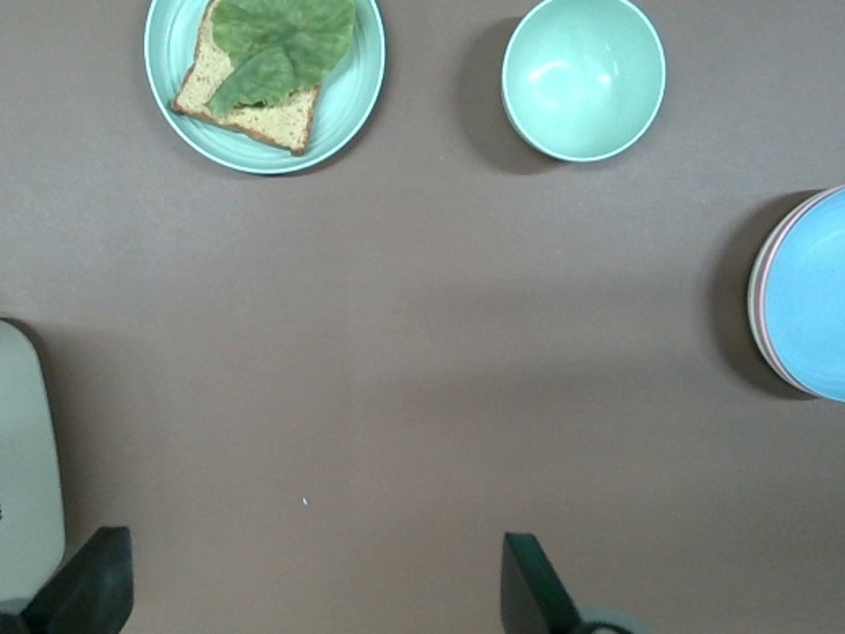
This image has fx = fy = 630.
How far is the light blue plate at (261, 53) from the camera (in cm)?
53.0
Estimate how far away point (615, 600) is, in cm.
62.1
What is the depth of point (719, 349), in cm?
59.5
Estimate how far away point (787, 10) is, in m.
0.560
